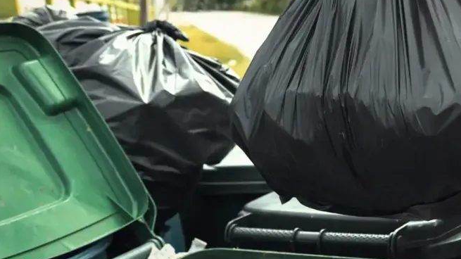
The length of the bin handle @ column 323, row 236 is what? Around 1.5 feet, longest side.
